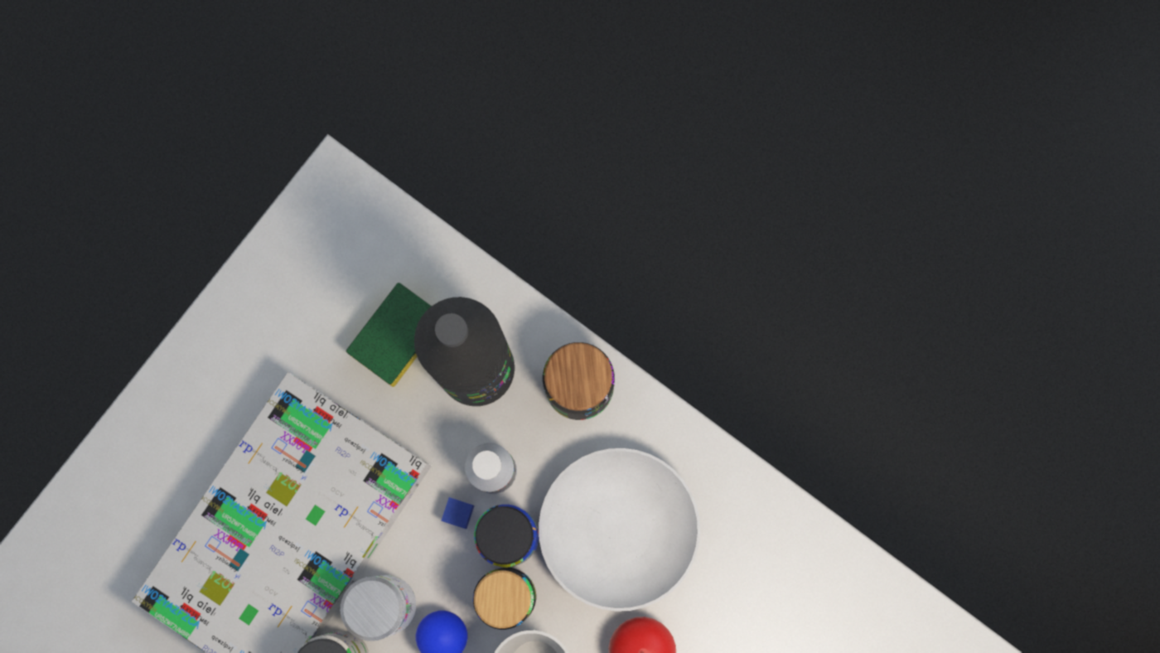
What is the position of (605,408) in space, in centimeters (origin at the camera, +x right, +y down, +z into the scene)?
(2.9, 9.2, 174.2)

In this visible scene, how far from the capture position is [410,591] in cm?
170.2

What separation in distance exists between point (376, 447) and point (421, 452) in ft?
0.22

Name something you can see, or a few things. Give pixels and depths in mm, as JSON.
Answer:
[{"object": "jar", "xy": [578, 380], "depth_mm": 1655}]

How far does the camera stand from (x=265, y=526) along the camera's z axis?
66.41 inches

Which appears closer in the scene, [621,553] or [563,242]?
[621,553]

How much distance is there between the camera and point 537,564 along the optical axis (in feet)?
5.67

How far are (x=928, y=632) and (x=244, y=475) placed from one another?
776mm

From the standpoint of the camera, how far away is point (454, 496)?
68.56 inches

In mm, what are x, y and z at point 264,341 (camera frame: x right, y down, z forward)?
(-361, 17, 1769)

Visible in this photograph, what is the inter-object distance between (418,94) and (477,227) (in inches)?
9.89

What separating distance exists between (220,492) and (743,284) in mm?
1108

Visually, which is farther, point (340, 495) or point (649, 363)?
point (649, 363)

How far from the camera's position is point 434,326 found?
4.890ft

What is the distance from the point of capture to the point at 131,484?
5.733 feet

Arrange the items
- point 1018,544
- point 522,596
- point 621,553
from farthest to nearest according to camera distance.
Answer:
point 1018,544 → point 621,553 → point 522,596

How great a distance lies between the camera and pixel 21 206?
8.452ft

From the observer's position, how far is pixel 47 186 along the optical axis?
2581 mm
